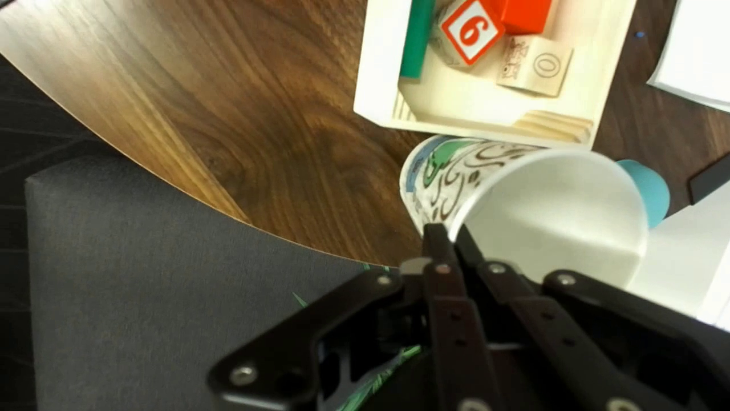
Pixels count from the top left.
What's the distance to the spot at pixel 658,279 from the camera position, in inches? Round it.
approx. 16in
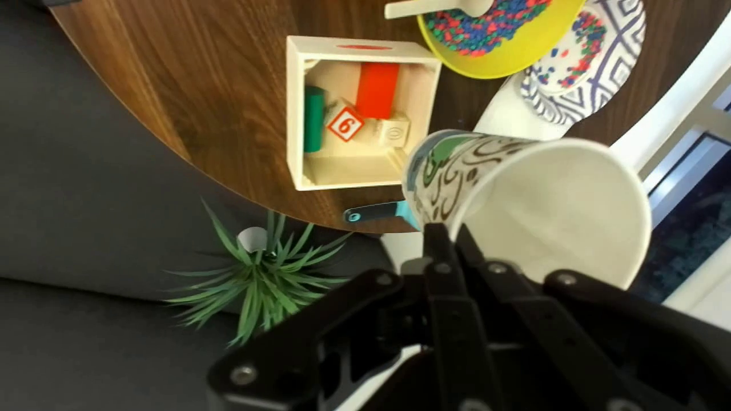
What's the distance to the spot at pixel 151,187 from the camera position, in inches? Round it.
approx. 44in
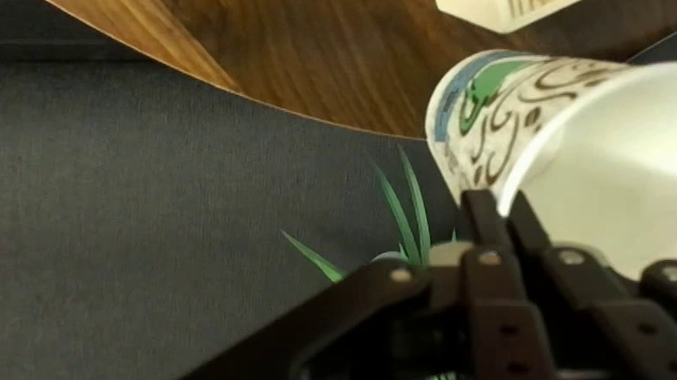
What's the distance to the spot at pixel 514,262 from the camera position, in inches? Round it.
approx. 5in
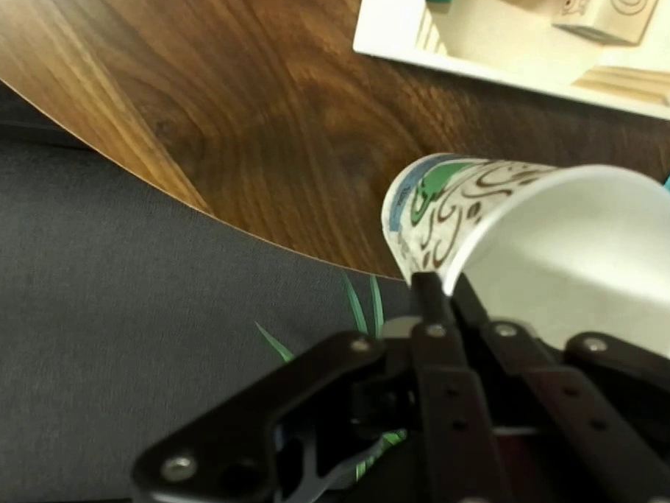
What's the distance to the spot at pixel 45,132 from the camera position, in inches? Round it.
approx. 45in
